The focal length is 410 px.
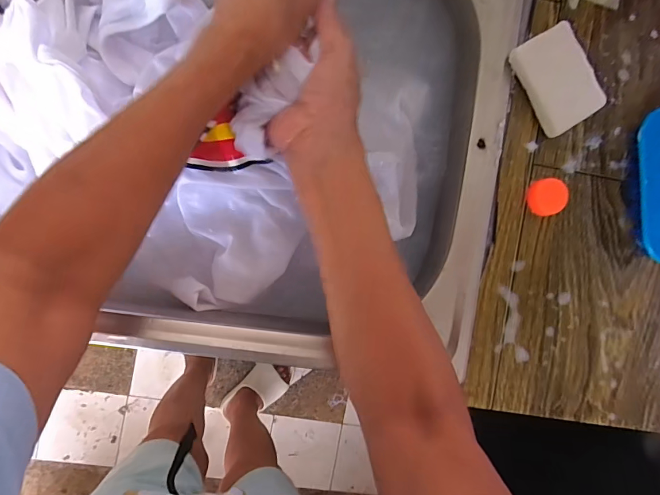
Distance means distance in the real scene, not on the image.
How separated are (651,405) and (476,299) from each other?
0.207 meters

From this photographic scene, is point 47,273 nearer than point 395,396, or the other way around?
point 47,273

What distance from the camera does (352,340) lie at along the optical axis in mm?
303

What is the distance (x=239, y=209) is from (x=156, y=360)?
899mm

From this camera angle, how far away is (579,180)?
378 mm

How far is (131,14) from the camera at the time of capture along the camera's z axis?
0.327 metres

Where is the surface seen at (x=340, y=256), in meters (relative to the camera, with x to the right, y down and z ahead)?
(0.007, 0.008, 0.308)

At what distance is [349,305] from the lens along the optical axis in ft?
0.999

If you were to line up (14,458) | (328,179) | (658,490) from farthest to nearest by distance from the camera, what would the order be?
(658,490)
(328,179)
(14,458)

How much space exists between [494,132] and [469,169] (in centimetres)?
3.6

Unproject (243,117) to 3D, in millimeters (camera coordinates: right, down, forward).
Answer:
(-68, -100, 331)

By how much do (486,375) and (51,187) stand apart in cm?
35.6

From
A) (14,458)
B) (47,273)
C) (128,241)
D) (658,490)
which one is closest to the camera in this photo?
(14,458)

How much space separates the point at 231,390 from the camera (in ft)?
3.644

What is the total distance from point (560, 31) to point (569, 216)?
0.498ft

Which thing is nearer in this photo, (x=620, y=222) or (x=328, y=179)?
(x=328, y=179)

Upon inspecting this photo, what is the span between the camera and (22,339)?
19.9 centimetres

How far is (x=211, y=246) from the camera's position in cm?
36.7

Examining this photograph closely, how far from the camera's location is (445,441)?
0.259m

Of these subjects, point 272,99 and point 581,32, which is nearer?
point 272,99

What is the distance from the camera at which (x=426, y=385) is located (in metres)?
0.279

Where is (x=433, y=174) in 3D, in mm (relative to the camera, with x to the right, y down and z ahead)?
(97, -67, 403)

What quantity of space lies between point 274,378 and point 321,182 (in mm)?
897
